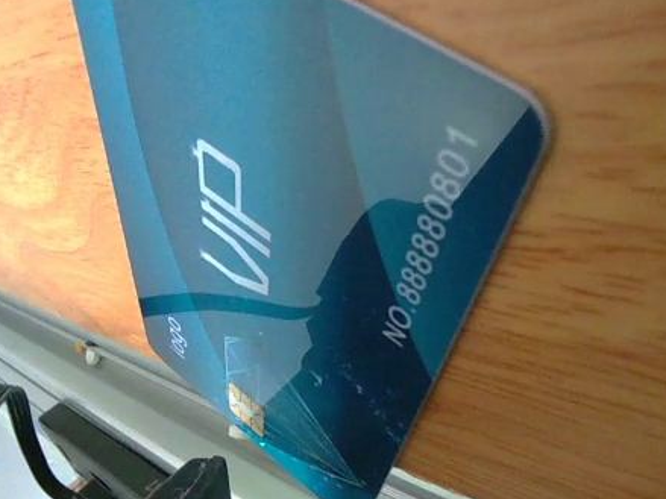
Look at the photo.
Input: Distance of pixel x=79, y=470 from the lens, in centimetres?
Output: about 22.2 centimetres
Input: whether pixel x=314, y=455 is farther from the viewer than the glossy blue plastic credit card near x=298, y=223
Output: yes
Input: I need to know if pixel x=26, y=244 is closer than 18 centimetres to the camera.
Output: yes
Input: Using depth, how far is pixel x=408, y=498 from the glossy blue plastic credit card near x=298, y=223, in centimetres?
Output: about 8.2 centimetres
